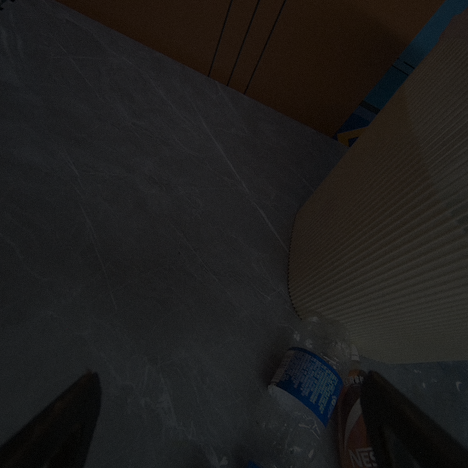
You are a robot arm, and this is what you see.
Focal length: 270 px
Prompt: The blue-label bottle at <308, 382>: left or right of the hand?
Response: Right.

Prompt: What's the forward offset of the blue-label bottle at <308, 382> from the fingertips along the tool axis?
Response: Roughly 96 millimetres.

